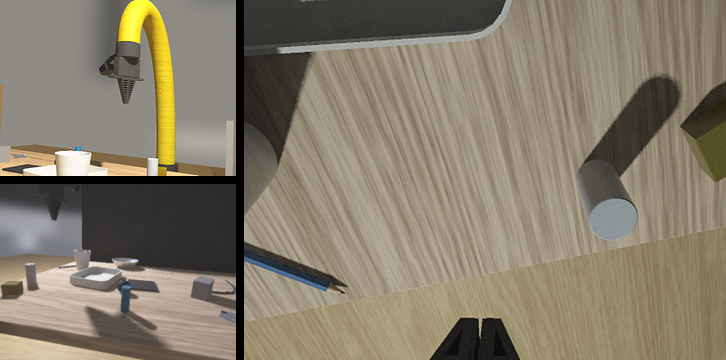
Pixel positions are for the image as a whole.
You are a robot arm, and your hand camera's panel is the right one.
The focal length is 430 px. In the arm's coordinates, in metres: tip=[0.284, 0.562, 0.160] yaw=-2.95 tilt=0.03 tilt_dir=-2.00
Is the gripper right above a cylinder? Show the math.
Cylinder: at (605, 200)
Spot straight below the gripper: (499, 119)
Offset right in the picture ≈ 0.066 m
Offset up in the picture ≈ -0.031 m
Picture right, in the arm's axes = (cos(yaw), sin(yaw)) = (cos(-2.95), sin(-2.95)) = (-0.982, -0.190)
Picture up, in the arm's axes = (-sin(yaw), cos(yaw)) = (0.190, -0.982)
Move = offset right × picture right + offset up × picture up = 0.066 × (-0.982, -0.190) + (-0.031) × (0.190, -0.982) = (-0.071, 0.018) m
Target = tip + move = (0.284, 0.562) + (-0.071, 0.018) = (0.213, 0.580) m
Length of the move = √((-0.071)² + 0.018²) = 0.073 m
Lined up (within 0.02 m)? 0.073 ≥ 0.02, so no
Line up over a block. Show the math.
Block: at (725, 138)
Spot straight below the gripper: (499, 119)
Offset right in the picture ≈ 0.149 m
Offset up in the picture ≈ -0.004 m
Picture right, in the arm's axes = (cos(yaw), sin(yaw)) = (cos(-2.95), sin(-2.95)) = (-0.982, -0.190)
Picture up, in the arm's axes = (-sin(yaw), cos(yaw)) = (0.190, -0.982)
Move = offset right × picture right + offset up × picture up = 0.149 × (-0.982, -0.190) + (-0.004) × (0.190, -0.982) = (-0.147, -0.024) m
Target = tip + move = (0.284, 0.562) + (-0.147, -0.024) = (0.137, 0.538) m
Length of the move = √((-0.147)² + (-0.024)²) = 0.149 m
Lined up to begin with (within 0.02 m)? 0.149 ≥ 0.02, so no
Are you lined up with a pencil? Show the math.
Pencil: at (278, 268)
Spot straight below the gripper: (499, 119)
Offset right in the picture ≈ -0.187 m
Offset up in the picture ≈ -0.123 m
Picture right, in the arm's axes = (cos(yaw), sin(yaw)) = (cos(-2.95), sin(-2.95)) = (-0.982, -0.190)
Picture up, in the arm's axes = (-sin(yaw), cos(yaw)) = (0.190, -0.982)
Move = offset right × picture right + offset up × picture up = -0.187 × (-0.982, -0.190) + (-0.123) × (0.190, -0.982) = (0.160, 0.156) m
Target = tip + move = (0.284, 0.562) + (0.160, 0.156) = (0.444, 0.718) m
Length of the move = √(0.160² + 0.156²) = 0.223 m
Lined up (within 0.02 m)? 0.223 ≥ 0.02, so no
